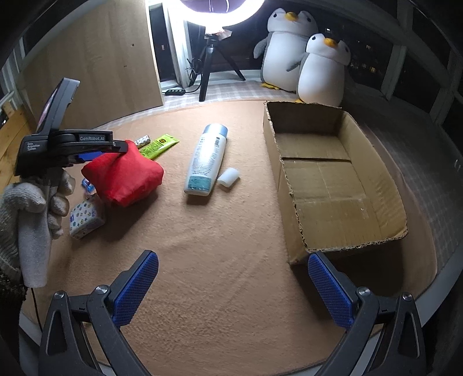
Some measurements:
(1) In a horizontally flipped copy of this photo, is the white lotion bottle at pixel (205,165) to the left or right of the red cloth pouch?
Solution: left
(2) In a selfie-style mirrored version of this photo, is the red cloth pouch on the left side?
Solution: no
